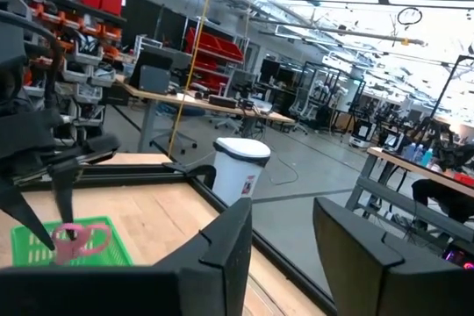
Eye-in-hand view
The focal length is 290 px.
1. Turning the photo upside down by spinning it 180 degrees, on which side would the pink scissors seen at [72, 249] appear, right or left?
right
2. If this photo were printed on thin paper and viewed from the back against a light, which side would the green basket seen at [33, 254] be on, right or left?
right
